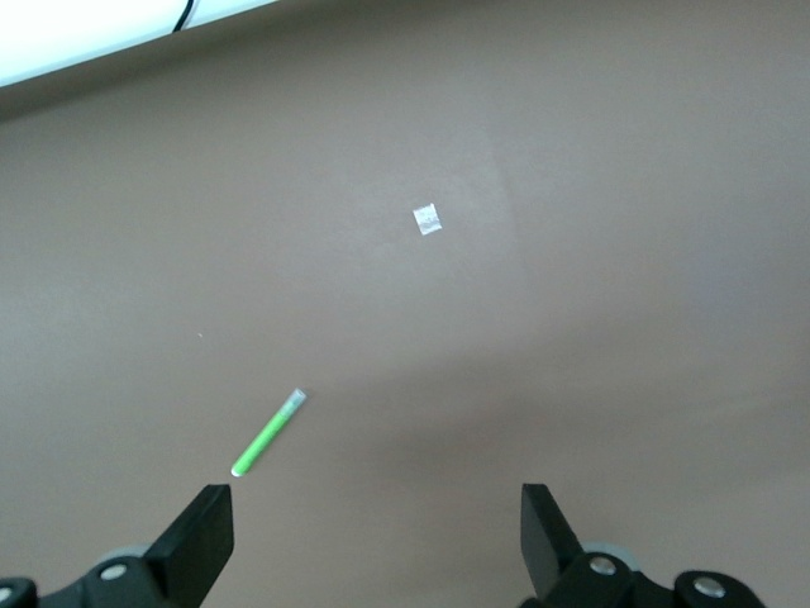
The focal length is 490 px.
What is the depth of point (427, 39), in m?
0.54
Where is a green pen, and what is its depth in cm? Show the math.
Pixel: (267, 435)
Edges: (233, 476), (303, 391)
Apparent size = √((303 − 233)² + (476 − 391)²) = 110 px
Physical size ≈ 13.7 cm
Distance = focal length × physical size / apparent size = 490 × 13.7 / 110 = 61.0 cm
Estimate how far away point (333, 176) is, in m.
0.56
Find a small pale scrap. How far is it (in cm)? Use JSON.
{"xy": [429, 219], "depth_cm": 55.4}
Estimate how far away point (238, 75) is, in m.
0.56
